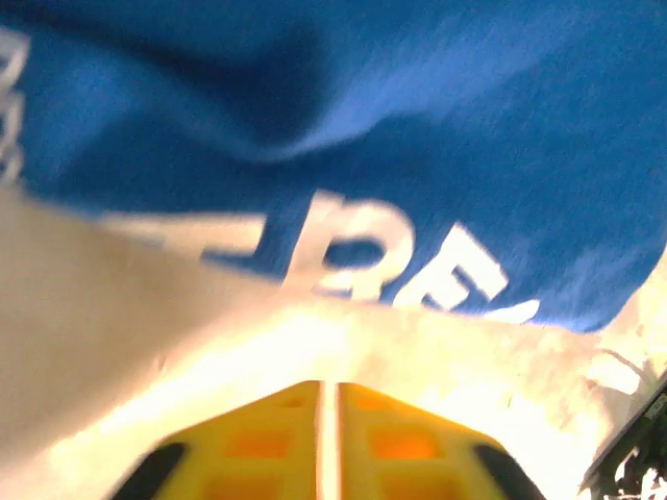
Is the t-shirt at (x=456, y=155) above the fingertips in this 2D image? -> yep
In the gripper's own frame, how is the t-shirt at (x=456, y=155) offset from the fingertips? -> right by 2.8 cm, then up by 5.2 cm, then forward by 2.2 cm
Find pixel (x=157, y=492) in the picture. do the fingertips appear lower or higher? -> higher
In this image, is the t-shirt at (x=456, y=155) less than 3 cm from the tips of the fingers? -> nope
